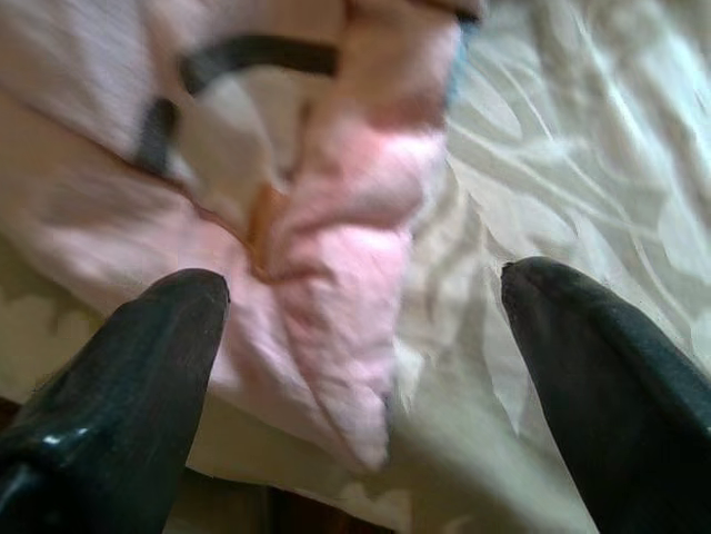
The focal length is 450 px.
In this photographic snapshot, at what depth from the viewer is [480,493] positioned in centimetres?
16.0

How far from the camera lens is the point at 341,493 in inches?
6.66

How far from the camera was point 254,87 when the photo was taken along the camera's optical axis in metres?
0.121

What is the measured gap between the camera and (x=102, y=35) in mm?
95

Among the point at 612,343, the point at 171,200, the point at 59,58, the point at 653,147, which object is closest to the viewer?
the point at 612,343

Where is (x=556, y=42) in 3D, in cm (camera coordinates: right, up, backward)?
(8.2, 8.6, -17.3)

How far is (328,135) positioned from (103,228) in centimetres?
6.4

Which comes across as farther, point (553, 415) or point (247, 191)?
point (247, 191)

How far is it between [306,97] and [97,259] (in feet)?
0.234

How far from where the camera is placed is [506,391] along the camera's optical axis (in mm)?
155

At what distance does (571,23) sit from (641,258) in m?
0.097

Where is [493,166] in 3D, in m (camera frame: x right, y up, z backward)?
(0.053, 0.035, -0.161)

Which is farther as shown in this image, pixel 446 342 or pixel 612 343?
pixel 446 342

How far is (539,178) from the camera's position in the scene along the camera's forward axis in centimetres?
16.4

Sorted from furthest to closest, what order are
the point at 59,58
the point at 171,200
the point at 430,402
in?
the point at 430,402 > the point at 171,200 > the point at 59,58

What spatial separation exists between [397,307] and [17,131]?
4.08 inches

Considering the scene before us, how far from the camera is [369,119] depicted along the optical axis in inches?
5.06

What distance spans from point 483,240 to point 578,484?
0.094 metres

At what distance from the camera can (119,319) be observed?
0.235 feet

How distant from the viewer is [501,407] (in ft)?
0.506

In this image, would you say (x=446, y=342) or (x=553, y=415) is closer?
(x=553, y=415)

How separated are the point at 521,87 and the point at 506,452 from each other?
13.5 centimetres

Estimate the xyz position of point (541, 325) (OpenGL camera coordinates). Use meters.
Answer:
(0.038, -0.012, -0.086)
